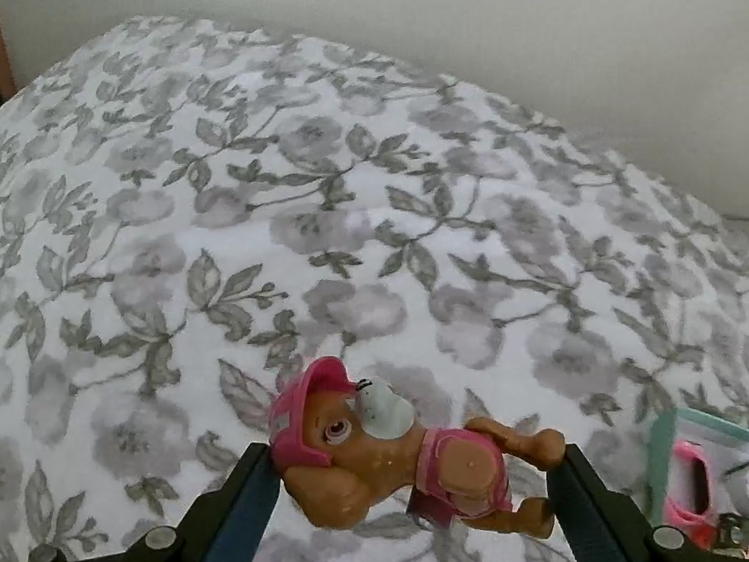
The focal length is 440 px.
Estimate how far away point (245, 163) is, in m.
0.340
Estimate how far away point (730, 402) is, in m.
0.304
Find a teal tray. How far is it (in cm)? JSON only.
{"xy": [707, 430], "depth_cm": 27.1}
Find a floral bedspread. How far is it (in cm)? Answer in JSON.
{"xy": [195, 210], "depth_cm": 30.9}
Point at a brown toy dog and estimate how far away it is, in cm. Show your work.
Location: (349, 442)
Edge pixels: (271, 433), (505, 470)
Span in the image = √((505 - 271)² + (470 - 433)²) = 237 px
True span ≈ 5.5 cm
Depth = focal length · true span / span in the image = 440 · 5.5 / 237 = 10.2 cm
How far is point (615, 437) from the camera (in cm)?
27.5
